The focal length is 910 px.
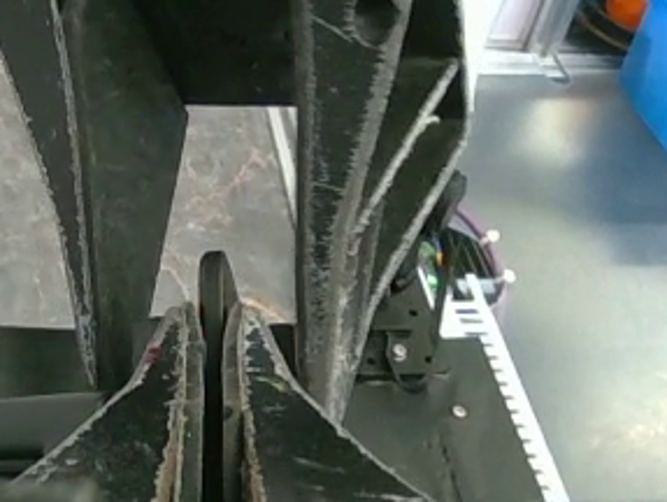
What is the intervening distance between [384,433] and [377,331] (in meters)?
0.073

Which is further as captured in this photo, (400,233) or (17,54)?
(400,233)

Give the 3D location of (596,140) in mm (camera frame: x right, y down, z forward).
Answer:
(236, -101, 853)

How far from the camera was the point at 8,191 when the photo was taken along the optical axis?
0.666 meters

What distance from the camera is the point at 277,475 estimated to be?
0.265ft

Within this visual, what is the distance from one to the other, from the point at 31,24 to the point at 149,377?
0.285ft

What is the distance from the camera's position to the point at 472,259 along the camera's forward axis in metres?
0.706

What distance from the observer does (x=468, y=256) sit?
0.706 m

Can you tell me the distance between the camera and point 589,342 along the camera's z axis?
674 mm

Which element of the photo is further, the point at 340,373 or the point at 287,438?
the point at 340,373

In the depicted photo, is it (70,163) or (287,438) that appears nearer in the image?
(287,438)

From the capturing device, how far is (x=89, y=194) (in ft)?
0.568

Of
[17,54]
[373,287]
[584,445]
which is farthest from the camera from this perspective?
[584,445]

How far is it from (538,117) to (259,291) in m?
0.355

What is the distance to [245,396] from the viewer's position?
0.337 feet

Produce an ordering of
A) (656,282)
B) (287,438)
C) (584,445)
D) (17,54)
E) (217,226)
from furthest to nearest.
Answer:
(656,282) > (217,226) > (584,445) > (17,54) > (287,438)

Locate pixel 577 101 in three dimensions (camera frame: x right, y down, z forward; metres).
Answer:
(0.230, -0.143, 0.892)

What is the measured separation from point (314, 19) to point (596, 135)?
0.752 metres

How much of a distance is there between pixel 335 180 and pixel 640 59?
79.0 cm

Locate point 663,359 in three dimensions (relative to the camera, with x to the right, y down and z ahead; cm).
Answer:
(23.1, 7.6, 67.7)

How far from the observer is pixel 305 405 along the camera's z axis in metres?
0.101

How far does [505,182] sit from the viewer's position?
78.6cm

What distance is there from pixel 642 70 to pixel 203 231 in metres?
0.459
